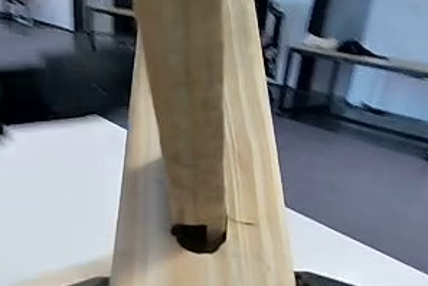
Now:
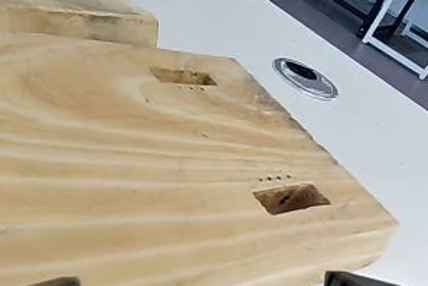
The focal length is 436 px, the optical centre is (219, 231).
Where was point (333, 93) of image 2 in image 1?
out of view
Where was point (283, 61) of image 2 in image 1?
out of view
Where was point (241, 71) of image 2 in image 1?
out of view
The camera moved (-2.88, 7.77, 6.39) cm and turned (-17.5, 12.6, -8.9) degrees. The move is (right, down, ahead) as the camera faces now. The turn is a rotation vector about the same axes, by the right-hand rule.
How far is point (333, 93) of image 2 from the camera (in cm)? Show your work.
In image 1: out of view, so can't triangulate
Depth ≈ 36.5 cm
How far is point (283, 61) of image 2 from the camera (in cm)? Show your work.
In image 1: out of view, so can't triangulate
Depth ≈ 37.2 cm
